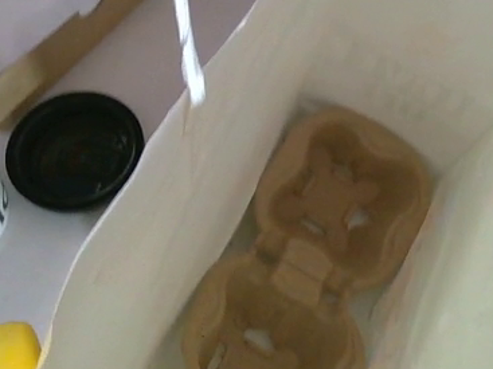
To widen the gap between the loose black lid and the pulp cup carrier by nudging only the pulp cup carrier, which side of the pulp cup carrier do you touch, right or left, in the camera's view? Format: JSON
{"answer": "left"}
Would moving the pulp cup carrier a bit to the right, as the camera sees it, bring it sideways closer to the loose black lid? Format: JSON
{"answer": "no"}
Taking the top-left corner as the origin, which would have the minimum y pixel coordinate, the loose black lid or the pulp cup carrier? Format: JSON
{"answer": "the loose black lid"}
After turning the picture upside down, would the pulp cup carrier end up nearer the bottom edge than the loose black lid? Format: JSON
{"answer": "no"}
